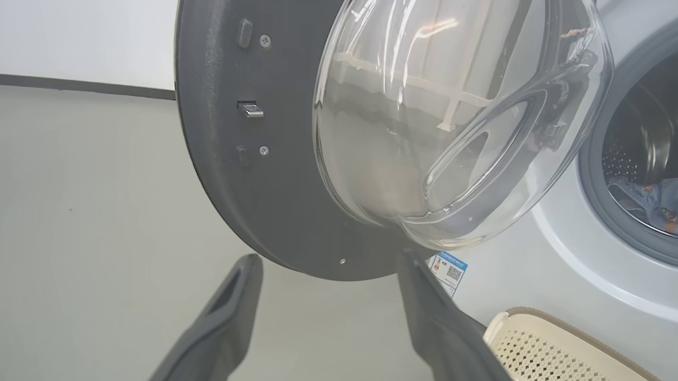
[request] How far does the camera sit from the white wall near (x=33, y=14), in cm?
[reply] 111.0cm.
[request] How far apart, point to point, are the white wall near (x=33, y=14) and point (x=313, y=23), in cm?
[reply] 144.3cm.
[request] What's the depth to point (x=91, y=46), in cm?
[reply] 118.6cm.
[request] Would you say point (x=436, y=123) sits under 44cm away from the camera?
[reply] Yes.
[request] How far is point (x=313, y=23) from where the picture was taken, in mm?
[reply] 210mm.
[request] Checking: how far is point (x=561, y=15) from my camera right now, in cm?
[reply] 25.3cm.
